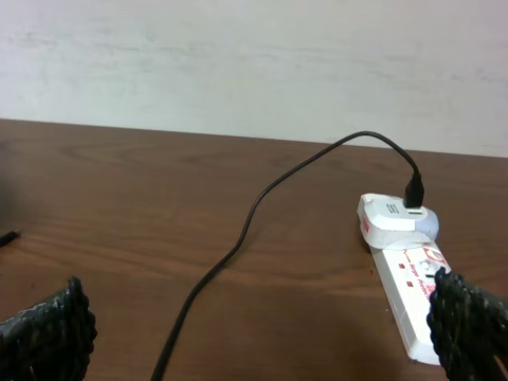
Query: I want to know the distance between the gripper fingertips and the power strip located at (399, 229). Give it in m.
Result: 0.268 m
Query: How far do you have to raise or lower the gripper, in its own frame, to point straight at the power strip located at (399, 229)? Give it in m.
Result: down by 0.098 m
